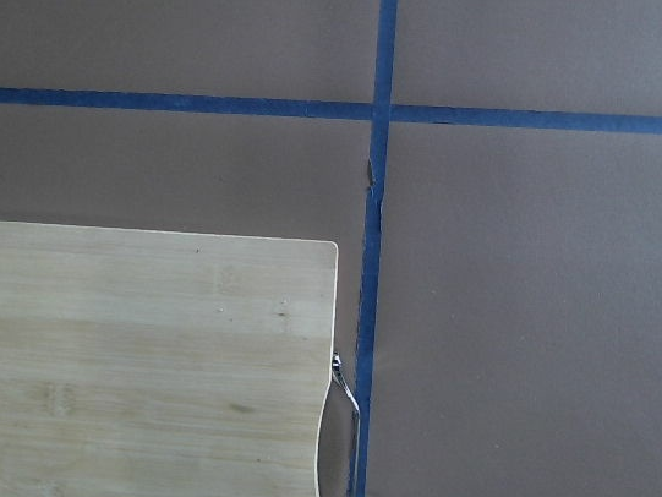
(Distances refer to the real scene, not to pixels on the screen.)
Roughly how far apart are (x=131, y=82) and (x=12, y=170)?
9.2 centimetres

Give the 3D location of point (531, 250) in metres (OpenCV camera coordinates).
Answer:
(0.118, 0.001, 0.338)

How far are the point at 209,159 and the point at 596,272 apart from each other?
0.786 ft

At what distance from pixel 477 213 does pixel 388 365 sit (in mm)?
105

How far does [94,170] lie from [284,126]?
0.120 m

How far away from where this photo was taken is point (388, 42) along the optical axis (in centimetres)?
34.2

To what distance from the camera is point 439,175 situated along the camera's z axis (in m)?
0.340

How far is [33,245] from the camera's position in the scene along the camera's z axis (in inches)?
13.00

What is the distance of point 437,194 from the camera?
340mm

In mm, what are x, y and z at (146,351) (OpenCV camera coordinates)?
(-108, 60, 326)

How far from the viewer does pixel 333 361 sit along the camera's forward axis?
33.2cm

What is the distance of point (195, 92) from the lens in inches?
13.55

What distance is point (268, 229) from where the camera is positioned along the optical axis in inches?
13.44

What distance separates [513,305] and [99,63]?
0.291m

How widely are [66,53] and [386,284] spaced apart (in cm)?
24.3

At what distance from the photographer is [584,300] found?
337 mm

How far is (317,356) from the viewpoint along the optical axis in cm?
32.5

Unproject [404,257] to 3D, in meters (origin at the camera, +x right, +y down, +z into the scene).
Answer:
(0.044, 0.006, 0.340)
